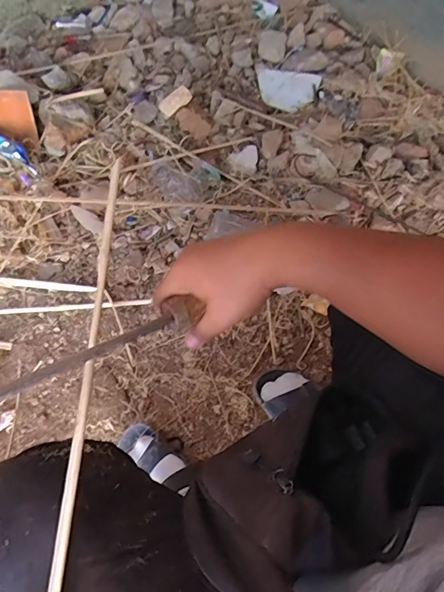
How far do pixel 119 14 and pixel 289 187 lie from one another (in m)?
0.755

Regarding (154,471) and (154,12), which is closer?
(154,471)

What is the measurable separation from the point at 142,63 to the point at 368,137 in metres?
0.623

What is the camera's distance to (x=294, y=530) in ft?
0.863

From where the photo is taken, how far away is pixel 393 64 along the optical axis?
110.5 cm

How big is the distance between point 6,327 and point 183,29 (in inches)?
37.16

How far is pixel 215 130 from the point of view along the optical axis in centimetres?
101.5

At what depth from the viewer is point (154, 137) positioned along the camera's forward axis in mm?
1000

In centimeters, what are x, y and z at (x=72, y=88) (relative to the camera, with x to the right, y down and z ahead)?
(-37.9, -52.8, 106.9)

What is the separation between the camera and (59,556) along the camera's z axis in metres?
0.298

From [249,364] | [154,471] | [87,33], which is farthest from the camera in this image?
[87,33]

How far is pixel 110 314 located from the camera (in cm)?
85.1

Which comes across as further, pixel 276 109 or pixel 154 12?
pixel 154 12

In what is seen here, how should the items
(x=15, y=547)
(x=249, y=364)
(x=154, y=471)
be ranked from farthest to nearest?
(x=249, y=364) > (x=154, y=471) > (x=15, y=547)

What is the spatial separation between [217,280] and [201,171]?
69.2 centimetres

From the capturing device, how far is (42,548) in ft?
1.018

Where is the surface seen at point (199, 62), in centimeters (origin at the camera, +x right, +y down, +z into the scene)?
(-5.9, -62.2, 112.0)

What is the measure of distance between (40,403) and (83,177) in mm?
494

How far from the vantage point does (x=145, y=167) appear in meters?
0.977

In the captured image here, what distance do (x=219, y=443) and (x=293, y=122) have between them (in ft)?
2.549

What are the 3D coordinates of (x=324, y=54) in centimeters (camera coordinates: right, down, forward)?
(27.1, -63.8, 111.3)

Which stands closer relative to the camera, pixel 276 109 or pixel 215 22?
pixel 276 109

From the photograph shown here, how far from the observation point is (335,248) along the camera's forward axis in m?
0.320
